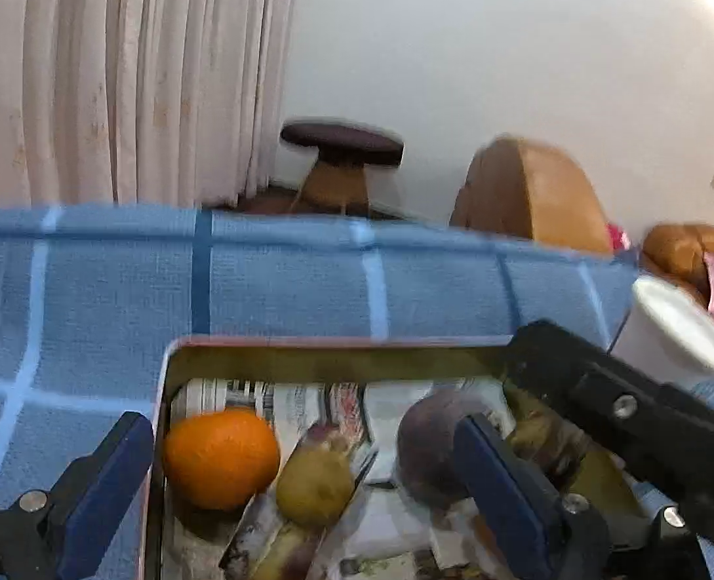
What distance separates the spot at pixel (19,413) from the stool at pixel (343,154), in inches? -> 73.2
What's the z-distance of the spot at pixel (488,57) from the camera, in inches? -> 76.9
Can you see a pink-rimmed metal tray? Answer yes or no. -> yes
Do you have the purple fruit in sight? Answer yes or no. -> yes
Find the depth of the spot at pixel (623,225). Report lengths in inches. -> 87.7
